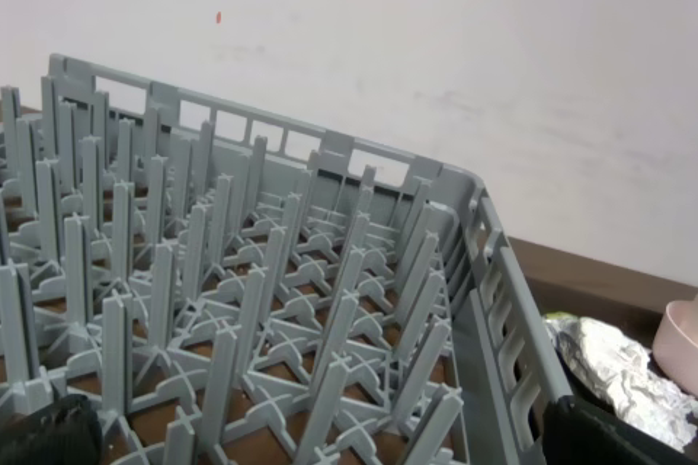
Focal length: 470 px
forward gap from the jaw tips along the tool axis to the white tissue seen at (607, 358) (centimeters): 23.3
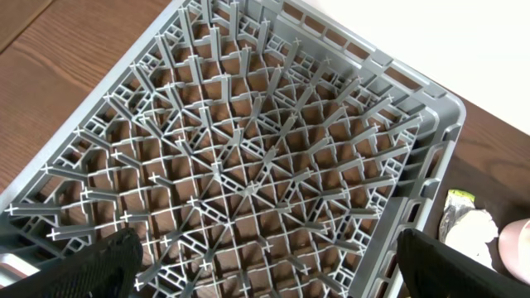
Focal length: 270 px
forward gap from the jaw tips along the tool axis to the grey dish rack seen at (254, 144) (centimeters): 32.4
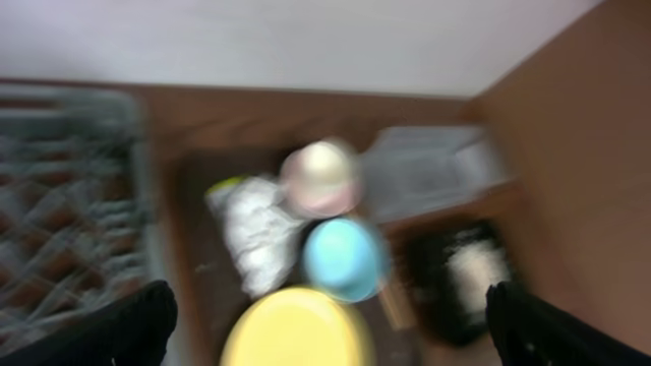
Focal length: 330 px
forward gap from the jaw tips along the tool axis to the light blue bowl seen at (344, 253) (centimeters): 35.2
